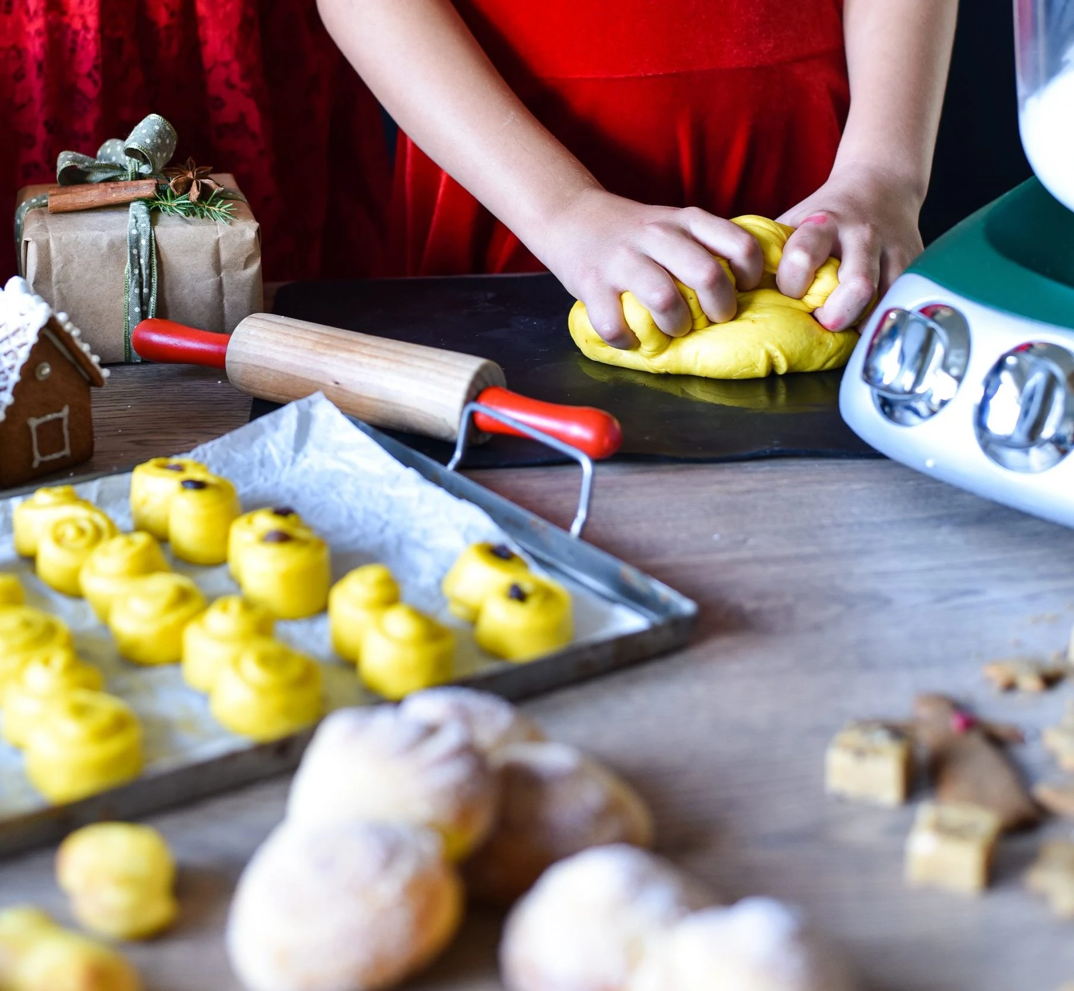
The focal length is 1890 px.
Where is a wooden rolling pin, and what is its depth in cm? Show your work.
Position in the image: (372, 377)
Endpoints: (136, 330), (621, 433)
Size in the image = sqrt((621 - 136)^2 + (433 - 330)^2) = 496 px
Physical size: about 35.0 cm
Distance = focal length * physical size / size in the image = 1890 * 35.0 / 496 = 133.4 cm
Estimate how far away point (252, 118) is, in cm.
196.7
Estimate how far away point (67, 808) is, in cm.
95.3
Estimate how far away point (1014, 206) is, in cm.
131.0
